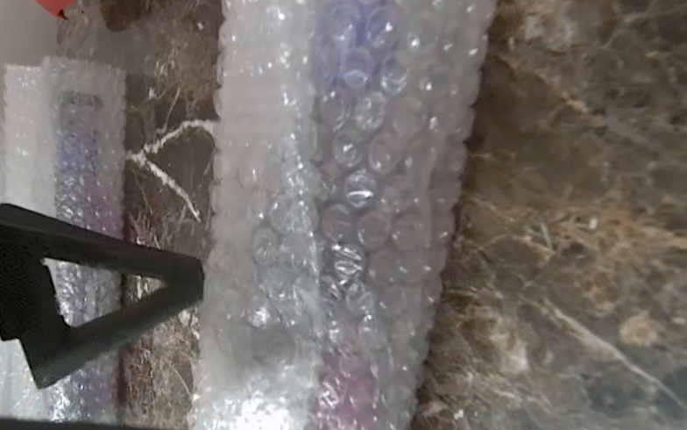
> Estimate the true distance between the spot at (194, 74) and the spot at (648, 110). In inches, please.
about 9.6in
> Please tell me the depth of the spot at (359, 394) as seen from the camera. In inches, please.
about 7.1in
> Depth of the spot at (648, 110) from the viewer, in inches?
about 6.0in
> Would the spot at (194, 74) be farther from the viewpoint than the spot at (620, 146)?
yes
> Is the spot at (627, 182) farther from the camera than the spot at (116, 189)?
no
